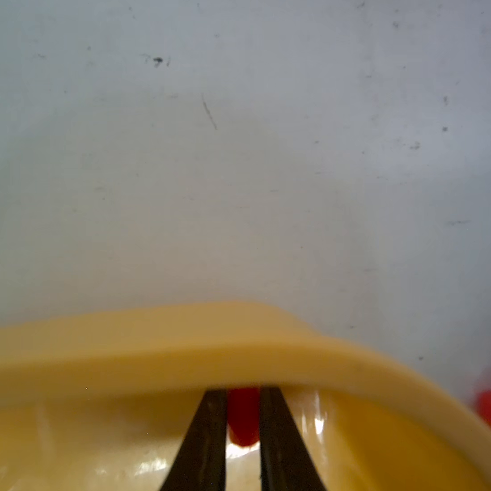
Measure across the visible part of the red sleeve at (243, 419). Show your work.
True span ≈ 1.8 cm
Edges: (243, 388), (243, 446)
Apparent span = 446 - 388 = 58 px
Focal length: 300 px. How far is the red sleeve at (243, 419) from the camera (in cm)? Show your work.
Depth = focal length × true span / apparent span = 300 × 1.8 / 58 = 9.3 cm
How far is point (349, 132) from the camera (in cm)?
10.4
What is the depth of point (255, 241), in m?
0.103
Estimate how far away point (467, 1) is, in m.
0.105
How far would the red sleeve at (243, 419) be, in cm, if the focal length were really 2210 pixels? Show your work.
Depth = focal length × true span / apparent span = 2210 × 1.8 / 58 = 68.6 cm
